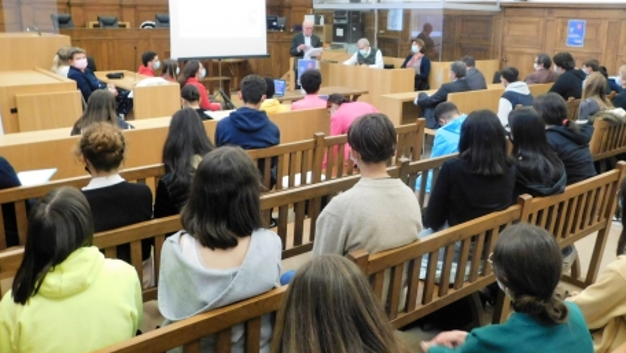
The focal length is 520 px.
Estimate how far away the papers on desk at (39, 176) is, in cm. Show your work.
Edges: (17, 175), (56, 171)
Actual size: about 20.9 cm
Apparent size = sqrt((56 - 17)^2 + (175 - 171)^2) = 39 px
Depth = focal length * actual size / apparent size = 520 * 20.9 / 39 = 278.7 cm
